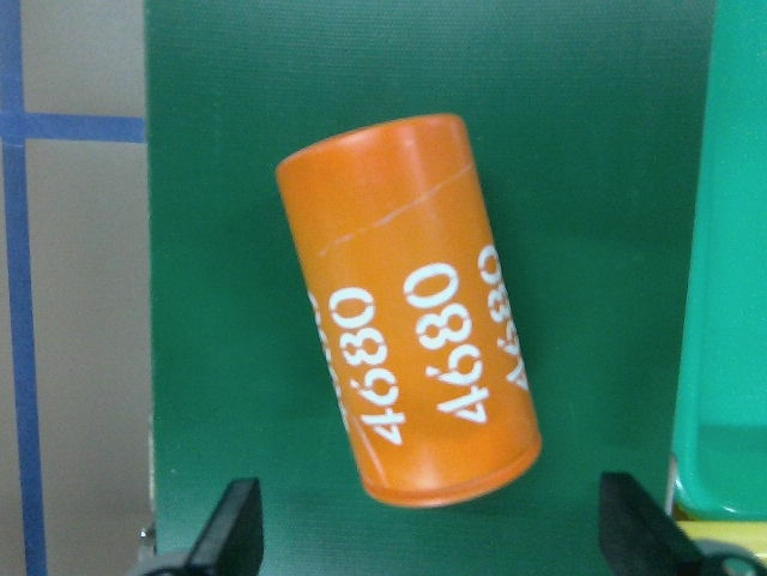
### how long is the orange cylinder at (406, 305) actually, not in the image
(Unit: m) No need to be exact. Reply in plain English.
Roughly 0.08m.

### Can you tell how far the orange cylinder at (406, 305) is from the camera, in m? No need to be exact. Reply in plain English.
Looks like 0.12m.

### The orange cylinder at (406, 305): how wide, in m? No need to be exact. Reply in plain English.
Something like 0.05m.

